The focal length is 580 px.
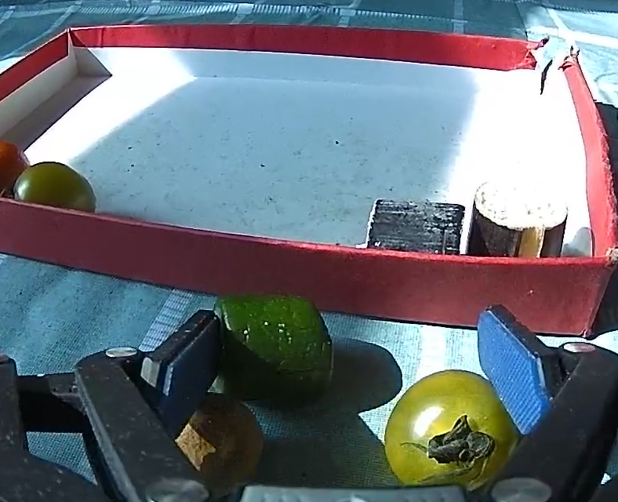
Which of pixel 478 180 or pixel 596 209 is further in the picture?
pixel 478 180

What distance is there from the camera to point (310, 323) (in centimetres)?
14.9

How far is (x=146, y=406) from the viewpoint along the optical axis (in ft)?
0.271

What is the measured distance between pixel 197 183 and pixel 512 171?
14.8 cm

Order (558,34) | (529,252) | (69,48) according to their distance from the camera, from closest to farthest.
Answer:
(529,252)
(69,48)
(558,34)

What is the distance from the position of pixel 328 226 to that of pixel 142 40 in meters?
0.212

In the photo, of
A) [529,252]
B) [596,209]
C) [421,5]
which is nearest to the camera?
[529,252]

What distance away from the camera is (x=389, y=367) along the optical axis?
185mm

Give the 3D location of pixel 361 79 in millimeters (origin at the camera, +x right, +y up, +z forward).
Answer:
(31, 102, 339)

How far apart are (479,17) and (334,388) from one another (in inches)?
15.78

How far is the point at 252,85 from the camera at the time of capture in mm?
346

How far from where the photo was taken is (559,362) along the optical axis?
0.322 ft

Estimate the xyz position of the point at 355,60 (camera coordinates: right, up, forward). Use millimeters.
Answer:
(27, 114, 337)

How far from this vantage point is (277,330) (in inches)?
5.71

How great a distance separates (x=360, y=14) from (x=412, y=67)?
156 mm

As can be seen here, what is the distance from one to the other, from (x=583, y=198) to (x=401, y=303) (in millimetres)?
95

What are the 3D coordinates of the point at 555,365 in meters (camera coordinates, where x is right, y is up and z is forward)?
(0.044, -0.021, 0.098)

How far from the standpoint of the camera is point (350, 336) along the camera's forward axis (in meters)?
0.196

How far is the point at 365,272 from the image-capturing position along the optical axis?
183mm

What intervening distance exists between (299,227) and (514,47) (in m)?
0.176

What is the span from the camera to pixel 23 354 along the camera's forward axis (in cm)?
19.1

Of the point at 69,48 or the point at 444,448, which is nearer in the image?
the point at 444,448

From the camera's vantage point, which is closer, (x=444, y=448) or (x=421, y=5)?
(x=444, y=448)
